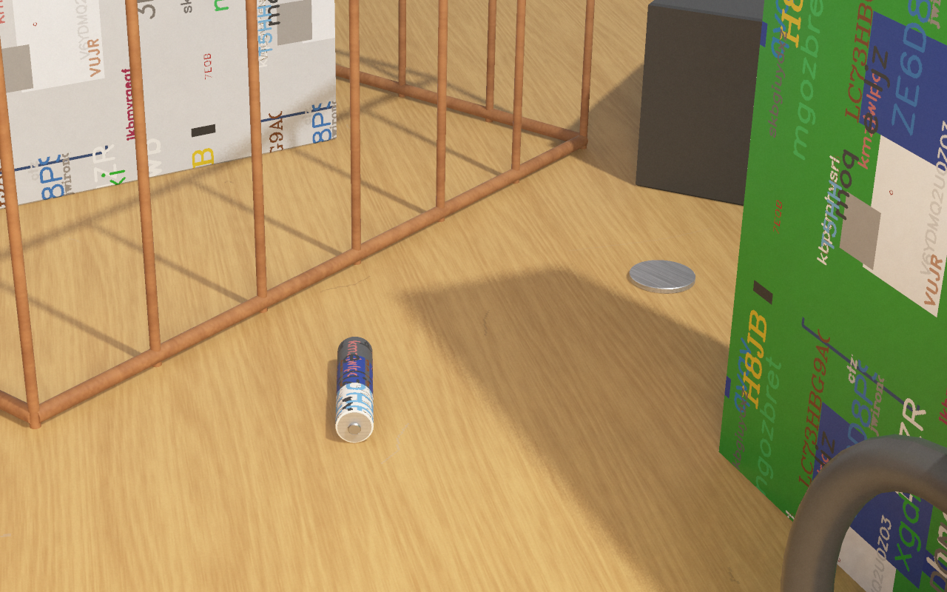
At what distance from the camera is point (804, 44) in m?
0.40

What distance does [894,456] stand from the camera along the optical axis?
0.959 feet

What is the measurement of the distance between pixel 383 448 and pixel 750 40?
22.2cm

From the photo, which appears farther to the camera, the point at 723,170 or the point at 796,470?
the point at 723,170

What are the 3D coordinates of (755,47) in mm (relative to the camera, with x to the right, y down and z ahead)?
(100, -88, 600)

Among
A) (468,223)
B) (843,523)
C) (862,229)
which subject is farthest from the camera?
(468,223)

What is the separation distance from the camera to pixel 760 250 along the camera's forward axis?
1.423 feet

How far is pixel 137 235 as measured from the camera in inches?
23.31

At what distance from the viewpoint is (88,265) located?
570 mm

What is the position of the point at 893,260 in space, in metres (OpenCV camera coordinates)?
(0.094, -0.008, 0.382)

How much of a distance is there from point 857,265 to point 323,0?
0.31 meters

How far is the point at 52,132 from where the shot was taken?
0.61 metres

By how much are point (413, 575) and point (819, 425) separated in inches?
4.21

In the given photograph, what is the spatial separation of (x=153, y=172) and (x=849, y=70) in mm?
325

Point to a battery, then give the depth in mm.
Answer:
[354,390], 477 mm

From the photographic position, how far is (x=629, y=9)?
2.769 ft

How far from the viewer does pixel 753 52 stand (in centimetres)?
60.1

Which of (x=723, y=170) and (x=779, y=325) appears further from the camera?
(x=723, y=170)
